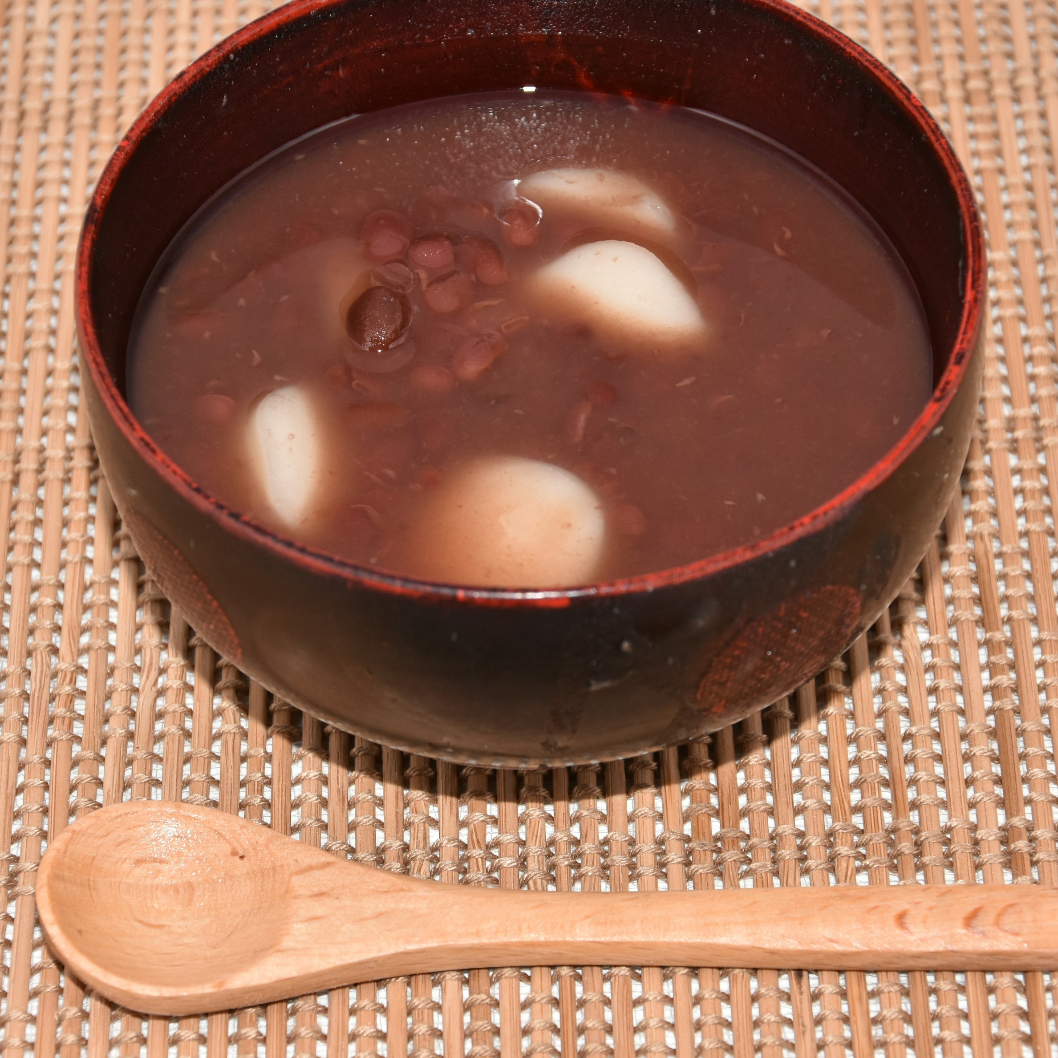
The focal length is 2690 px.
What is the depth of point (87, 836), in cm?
37.1
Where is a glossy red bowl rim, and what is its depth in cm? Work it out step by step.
Location: (589, 590)
Endpoints: (76, 289), (985, 276)
Apparent size = √((985 − 76)² + (289 − 276)²) = 909 px
Physical size ≈ 11.6 cm
Depth = focal length × physical size ÷ apparent size = 2690 × 11.6 ÷ 909 = 34.3 cm
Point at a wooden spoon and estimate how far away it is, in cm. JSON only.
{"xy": [370, 920], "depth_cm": 36.3}
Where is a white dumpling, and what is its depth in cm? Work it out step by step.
Location: (512, 525)
Endpoints: (418, 527), (602, 525)
Apparent size = √((602 − 418)² + (527 − 525)²) = 184 px
Physical size ≈ 2.4 cm
Depth = focal length × physical size ÷ apparent size = 2690 × 2.4 ÷ 184 = 35.1 cm
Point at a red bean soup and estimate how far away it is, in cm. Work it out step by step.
Location: (525, 342)
Endpoints: (135, 350), (922, 336)
Apparent size = √((922 − 135)² + (350 − 336)²) = 787 px
Physical size ≈ 11.0 cm
Depth = focal length × physical size ÷ apparent size = 2690 × 11.0 ÷ 787 = 37.6 cm
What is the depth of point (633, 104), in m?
0.41
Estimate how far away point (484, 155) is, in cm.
40.9
